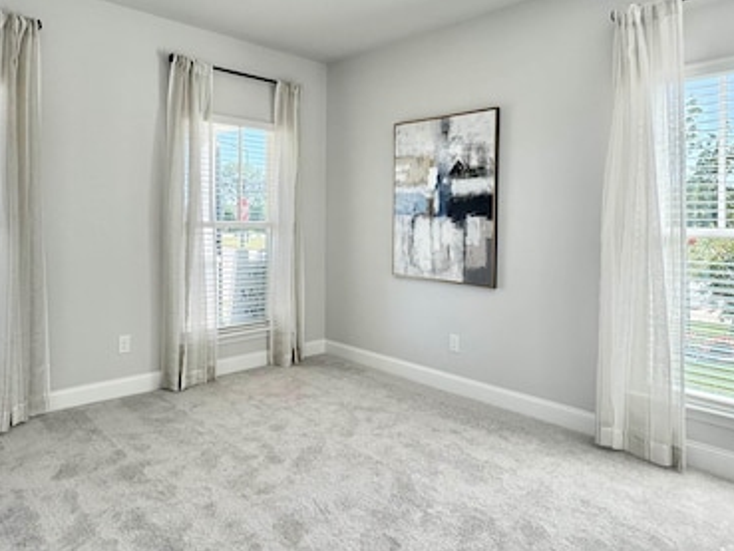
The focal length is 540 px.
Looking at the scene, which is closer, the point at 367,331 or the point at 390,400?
the point at 390,400

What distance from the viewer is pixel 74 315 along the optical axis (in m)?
3.61

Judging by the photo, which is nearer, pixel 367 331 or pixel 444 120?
pixel 444 120

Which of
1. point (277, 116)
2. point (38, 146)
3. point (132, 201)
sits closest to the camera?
point (38, 146)

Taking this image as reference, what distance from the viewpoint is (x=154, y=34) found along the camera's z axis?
379cm

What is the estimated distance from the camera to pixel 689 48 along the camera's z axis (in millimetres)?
2871

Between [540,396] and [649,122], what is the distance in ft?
5.99

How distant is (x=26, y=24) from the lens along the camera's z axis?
122 inches

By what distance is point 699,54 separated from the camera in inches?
112

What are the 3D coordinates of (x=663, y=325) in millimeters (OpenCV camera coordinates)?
(1534, 240, 2948)

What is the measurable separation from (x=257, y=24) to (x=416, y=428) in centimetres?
310

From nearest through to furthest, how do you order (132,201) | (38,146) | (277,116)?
(38,146), (132,201), (277,116)

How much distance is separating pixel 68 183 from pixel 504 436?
3.19 m

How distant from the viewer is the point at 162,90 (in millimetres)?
3871

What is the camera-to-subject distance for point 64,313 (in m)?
3.56

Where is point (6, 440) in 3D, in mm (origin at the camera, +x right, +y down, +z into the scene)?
(-2039, 916, 3100)

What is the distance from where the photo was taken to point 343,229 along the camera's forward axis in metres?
5.02

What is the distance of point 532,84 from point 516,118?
9.4 inches

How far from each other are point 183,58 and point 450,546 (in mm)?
3532

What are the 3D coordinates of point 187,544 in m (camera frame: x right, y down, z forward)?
(-0.71, 1.04, 2.23)

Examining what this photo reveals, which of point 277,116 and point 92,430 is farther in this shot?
point 277,116

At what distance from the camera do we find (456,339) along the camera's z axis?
13.7 feet

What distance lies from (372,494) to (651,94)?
248 centimetres
